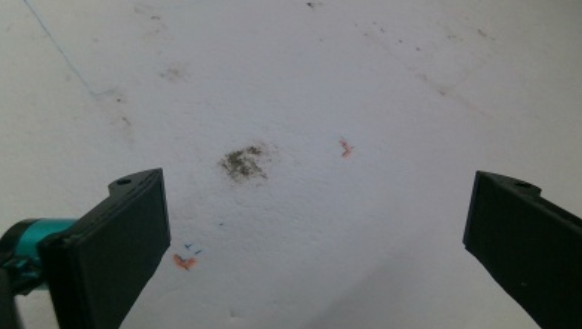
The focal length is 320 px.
> Verify: point (256, 143) has smaller depth from the camera than point (428, 22). (Y/N)
Y
> How far is point (256, 143) away from point (142, 249)?
About 0.099 meters
> point (253, 231) vs point (18, 251), which is further away
Point (253, 231)
> Point (354, 151): less than 0.4 meters from camera? (Y/N)
Y
